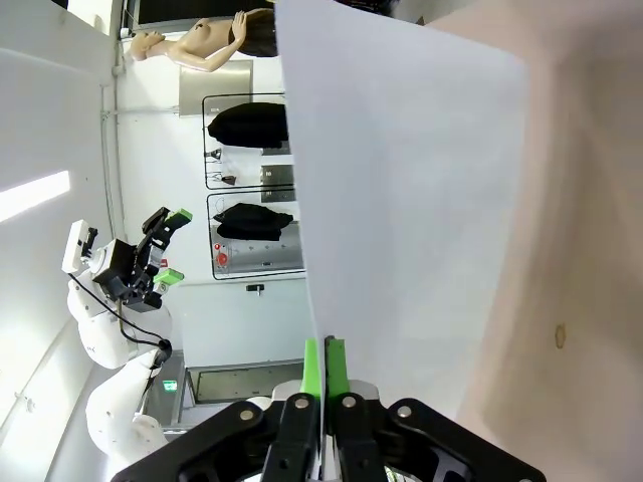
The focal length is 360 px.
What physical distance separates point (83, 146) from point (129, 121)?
80.9cm

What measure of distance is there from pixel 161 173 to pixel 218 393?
3031 mm

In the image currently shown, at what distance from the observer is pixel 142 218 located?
3790 mm

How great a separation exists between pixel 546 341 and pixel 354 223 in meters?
0.177

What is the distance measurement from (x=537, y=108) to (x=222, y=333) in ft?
15.531

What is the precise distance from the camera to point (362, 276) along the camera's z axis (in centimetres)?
14.5

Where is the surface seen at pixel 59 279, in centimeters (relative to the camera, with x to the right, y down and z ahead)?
(-210.6, 24.1, 234.6)

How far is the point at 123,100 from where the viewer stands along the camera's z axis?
11.195 ft

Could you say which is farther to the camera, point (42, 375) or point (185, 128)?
point (185, 128)

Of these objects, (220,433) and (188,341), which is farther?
(188,341)

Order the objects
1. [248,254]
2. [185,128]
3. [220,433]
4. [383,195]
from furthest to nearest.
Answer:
[248,254] → [185,128] → [383,195] → [220,433]

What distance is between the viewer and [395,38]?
128 millimetres

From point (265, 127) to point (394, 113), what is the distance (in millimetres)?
3601

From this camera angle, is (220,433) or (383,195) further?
(383,195)

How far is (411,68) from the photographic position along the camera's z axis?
0.444 feet

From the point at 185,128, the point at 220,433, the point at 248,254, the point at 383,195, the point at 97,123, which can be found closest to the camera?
the point at 220,433

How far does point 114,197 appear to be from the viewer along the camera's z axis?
3.513 metres

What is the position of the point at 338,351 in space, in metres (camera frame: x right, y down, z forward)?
(0.005, 0.036, 0.125)

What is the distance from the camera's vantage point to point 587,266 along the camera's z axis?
0.176m

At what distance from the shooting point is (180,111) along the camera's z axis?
3.529 m

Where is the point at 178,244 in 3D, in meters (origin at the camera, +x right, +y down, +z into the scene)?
(-1.703, -0.057, 4.013)

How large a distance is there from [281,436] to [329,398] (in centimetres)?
2.3

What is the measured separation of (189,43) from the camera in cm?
159.9
